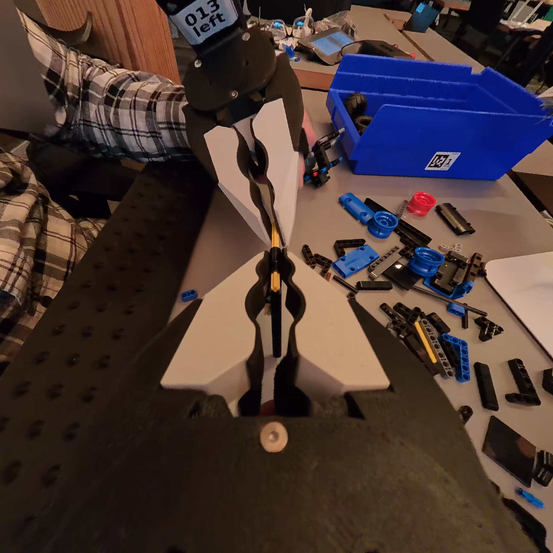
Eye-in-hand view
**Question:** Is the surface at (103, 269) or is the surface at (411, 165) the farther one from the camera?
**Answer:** the surface at (411, 165)

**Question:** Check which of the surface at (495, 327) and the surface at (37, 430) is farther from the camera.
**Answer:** the surface at (495, 327)

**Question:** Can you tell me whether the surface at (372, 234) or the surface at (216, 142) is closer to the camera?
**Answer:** the surface at (216, 142)

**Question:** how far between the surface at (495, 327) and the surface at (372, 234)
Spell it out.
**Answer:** one hundred fifty-nine millimetres

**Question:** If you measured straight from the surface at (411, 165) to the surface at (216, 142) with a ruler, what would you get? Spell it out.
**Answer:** three hundred thirty-four millimetres

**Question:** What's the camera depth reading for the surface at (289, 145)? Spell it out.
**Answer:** one hundred fifty-eight millimetres

